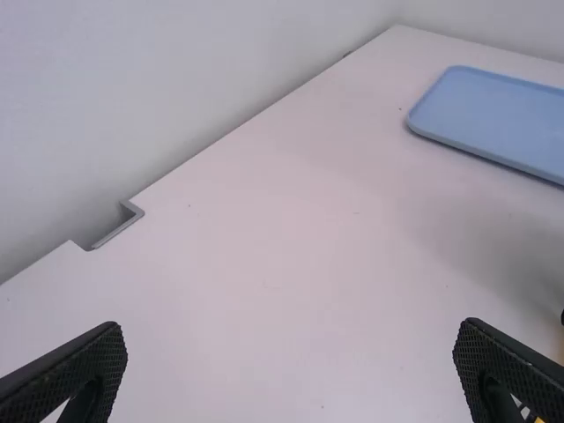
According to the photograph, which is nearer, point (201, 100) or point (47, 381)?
point (47, 381)

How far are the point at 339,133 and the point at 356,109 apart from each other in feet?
0.25

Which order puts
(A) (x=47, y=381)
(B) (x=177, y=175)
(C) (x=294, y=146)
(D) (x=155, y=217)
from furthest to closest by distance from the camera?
(C) (x=294, y=146) → (B) (x=177, y=175) → (D) (x=155, y=217) → (A) (x=47, y=381)

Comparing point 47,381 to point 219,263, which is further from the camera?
point 219,263

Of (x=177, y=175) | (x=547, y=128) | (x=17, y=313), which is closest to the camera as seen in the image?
(x=17, y=313)

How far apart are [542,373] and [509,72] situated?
75.4cm

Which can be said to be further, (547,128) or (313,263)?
(547,128)

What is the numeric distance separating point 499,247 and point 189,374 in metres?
0.31

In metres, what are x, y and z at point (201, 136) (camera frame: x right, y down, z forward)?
(-0.115, -0.103, 0.450)

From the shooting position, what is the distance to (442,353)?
0.27 metres

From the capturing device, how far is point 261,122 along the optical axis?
0.49 metres

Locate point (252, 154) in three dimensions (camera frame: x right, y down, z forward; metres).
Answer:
(-0.047, -0.076, 0.434)

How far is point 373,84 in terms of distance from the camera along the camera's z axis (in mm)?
587

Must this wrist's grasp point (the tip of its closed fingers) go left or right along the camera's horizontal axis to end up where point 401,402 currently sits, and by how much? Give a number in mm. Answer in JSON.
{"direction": "right", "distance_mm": 78}

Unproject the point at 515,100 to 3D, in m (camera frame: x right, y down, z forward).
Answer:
(0.371, -0.187, 0.558)

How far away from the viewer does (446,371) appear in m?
0.26

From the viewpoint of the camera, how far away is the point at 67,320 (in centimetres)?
27.1

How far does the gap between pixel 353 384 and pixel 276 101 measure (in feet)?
1.45

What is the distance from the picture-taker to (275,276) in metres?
0.31

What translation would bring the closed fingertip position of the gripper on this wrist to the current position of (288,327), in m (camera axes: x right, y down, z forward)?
(-0.001, 0.056, 0.181)

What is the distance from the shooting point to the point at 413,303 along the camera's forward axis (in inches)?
11.66

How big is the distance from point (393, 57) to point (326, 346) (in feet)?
1.98

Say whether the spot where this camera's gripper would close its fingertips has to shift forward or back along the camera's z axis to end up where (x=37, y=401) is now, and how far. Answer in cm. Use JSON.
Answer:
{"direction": "back", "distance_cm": 3.2}

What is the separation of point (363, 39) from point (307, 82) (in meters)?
0.25

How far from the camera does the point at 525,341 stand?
10.90 inches

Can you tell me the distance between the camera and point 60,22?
26.7 centimetres

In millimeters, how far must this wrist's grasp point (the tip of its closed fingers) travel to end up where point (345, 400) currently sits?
178
